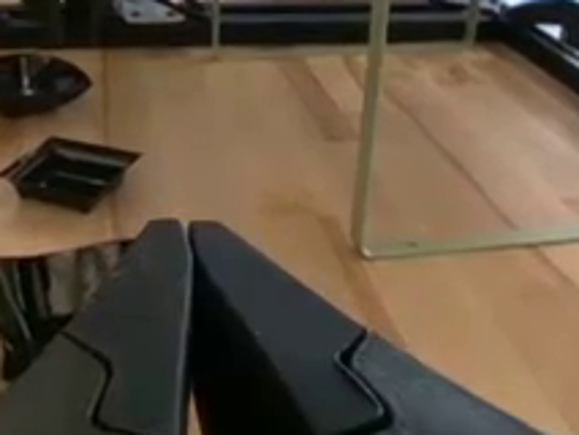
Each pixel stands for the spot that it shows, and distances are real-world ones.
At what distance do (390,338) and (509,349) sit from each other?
4.9 cm

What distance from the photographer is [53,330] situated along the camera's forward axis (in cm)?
35.5

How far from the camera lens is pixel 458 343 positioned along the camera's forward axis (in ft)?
1.329

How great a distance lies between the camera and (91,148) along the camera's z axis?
52.2 centimetres

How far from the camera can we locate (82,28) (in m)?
0.481

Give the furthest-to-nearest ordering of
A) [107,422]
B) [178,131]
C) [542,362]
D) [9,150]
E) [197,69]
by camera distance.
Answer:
[197,69] → [178,131] → [9,150] → [542,362] → [107,422]

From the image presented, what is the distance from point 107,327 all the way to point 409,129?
0.552 meters

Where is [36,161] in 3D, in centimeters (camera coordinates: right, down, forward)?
(-15.0, -3.2, 50.7)

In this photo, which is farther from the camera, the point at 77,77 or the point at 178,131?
the point at 77,77

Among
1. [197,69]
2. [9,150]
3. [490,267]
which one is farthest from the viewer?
[197,69]

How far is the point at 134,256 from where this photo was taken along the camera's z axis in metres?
0.093

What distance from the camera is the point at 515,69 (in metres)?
0.741

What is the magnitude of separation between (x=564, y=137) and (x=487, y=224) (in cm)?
14.9

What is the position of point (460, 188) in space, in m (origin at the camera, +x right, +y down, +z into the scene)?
(0.096, -0.018, 0.540)

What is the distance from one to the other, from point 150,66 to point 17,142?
0.177 m

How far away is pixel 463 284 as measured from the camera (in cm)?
44.7

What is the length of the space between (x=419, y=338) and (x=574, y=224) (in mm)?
148

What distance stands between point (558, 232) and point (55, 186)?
0.891 feet

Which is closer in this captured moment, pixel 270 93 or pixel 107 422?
pixel 107 422

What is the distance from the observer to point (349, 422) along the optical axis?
64mm

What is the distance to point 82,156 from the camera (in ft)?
1.683

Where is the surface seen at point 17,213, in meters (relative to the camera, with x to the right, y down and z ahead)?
(-0.149, -0.001, 0.470)

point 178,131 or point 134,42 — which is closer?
point 178,131
